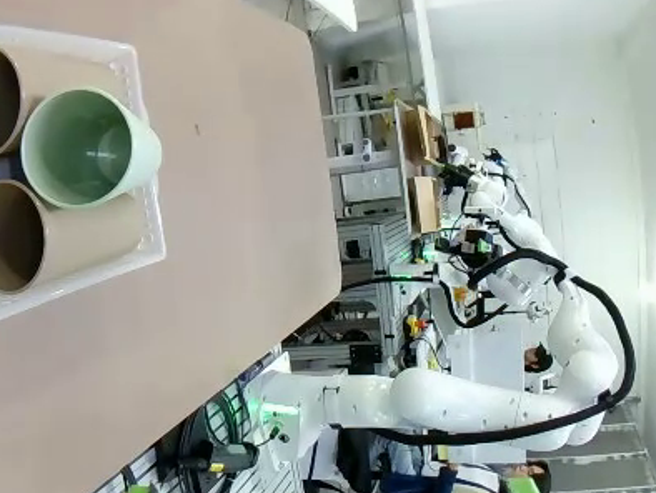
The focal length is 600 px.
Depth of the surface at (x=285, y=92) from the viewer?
Around 1123 millimeters.
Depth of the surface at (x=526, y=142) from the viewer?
Around 4730 millimeters.
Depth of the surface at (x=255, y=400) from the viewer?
Around 1194 millimeters.
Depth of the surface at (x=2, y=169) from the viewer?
Around 458 millimeters.
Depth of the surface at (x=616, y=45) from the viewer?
Around 4313 millimeters.
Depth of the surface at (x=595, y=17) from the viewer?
Around 4079 millimeters.
